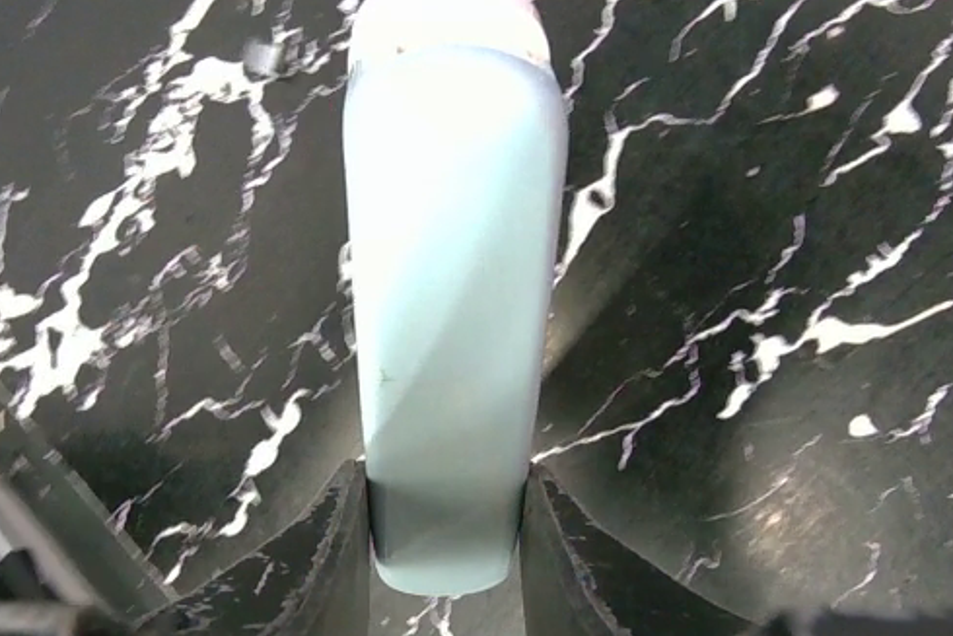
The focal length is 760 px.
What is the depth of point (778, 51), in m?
0.212
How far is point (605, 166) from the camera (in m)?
0.227
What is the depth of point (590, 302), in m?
0.228
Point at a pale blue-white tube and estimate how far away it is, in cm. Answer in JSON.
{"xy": [456, 107], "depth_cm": 8.7}
